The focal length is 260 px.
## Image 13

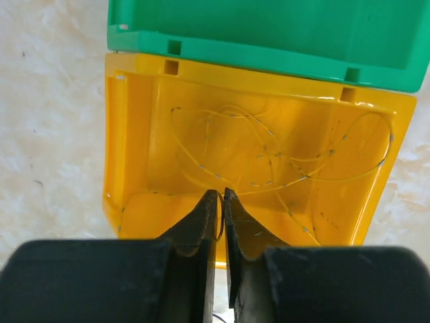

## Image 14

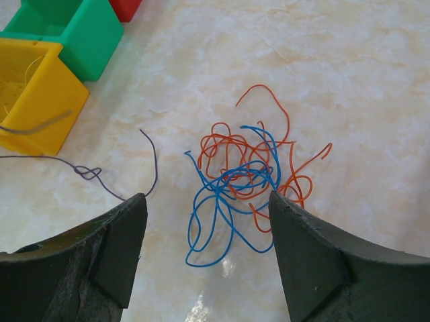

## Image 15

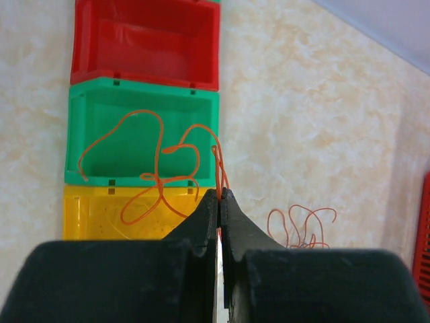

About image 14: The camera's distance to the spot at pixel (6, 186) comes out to 32.4 cm.
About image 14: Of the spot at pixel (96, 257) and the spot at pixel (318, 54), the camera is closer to the spot at pixel (96, 257).
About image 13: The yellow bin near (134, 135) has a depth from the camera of 18.8 cm.
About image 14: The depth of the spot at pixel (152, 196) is 28.8 cm.
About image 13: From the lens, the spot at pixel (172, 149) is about 22.1 cm away.
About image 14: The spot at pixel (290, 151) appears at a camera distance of 28.6 cm.
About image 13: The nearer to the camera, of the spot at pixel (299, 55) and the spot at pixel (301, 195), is the spot at pixel (299, 55).
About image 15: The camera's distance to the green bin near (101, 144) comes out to 35.7 cm.
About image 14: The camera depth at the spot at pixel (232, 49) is 36.0 cm.
